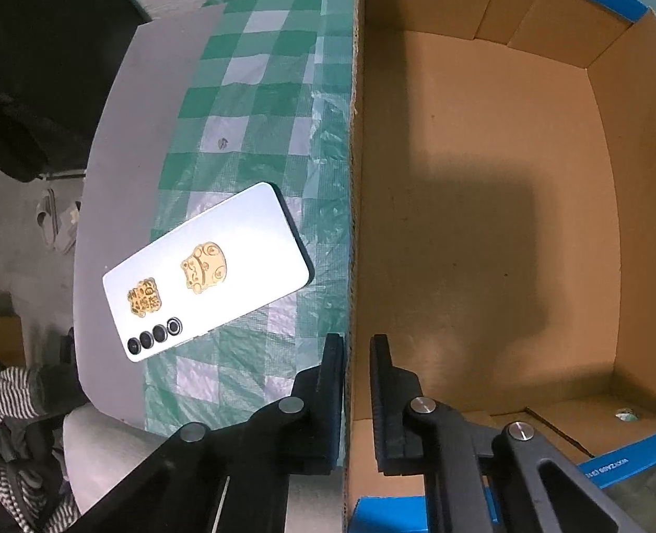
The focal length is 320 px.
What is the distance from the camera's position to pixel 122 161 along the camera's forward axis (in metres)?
0.223

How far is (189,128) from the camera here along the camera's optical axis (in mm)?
218

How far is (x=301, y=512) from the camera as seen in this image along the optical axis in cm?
35.3

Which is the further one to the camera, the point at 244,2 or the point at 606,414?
the point at 244,2

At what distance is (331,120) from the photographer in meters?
0.208

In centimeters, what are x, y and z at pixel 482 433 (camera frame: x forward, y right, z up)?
(6.7, 3.9, -4.3)

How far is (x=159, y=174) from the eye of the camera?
218 mm

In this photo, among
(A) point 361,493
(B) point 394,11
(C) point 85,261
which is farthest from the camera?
(C) point 85,261

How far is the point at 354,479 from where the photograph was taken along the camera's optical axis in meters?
0.124

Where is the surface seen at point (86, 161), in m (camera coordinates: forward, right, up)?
(0.252, -0.256, 0.106)

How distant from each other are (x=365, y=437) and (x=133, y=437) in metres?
0.517

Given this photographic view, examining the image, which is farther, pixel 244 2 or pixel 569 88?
pixel 244 2

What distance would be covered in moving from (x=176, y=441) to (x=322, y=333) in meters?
0.143

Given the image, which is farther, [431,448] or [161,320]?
[161,320]

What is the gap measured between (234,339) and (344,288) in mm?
81

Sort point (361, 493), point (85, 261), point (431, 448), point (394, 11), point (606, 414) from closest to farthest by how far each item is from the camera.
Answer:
point (431, 448) < point (361, 493) < point (606, 414) < point (394, 11) < point (85, 261)

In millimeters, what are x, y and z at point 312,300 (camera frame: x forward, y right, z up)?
(203, -10, -22)

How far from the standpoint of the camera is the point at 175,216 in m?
0.215

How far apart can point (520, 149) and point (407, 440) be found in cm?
21.6

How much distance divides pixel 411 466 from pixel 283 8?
12.78 inches

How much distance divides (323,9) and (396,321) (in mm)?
265

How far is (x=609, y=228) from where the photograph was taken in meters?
0.182

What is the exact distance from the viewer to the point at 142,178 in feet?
0.720
